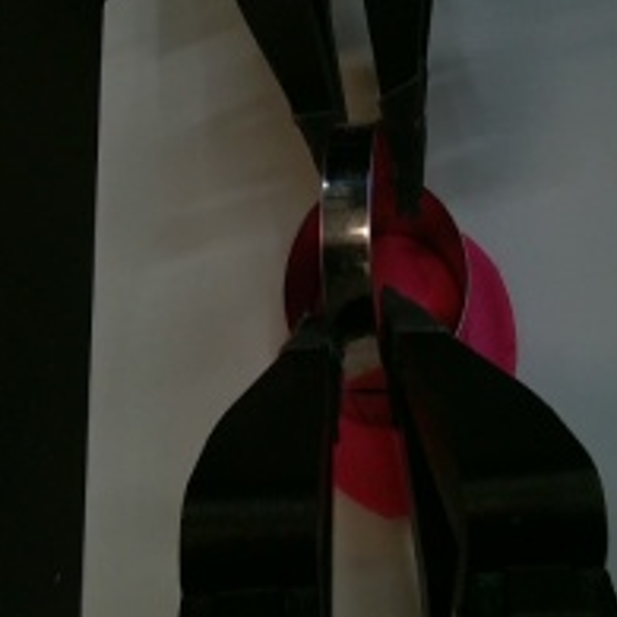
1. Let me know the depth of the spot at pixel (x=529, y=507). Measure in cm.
7.0 cm
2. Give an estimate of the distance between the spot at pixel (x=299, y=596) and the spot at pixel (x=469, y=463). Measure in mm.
29 mm
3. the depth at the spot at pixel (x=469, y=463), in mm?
75 mm
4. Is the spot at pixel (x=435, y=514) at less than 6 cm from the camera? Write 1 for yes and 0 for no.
0
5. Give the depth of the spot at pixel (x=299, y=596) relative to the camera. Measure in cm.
7.1 cm
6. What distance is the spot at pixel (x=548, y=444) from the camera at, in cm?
7.7 cm
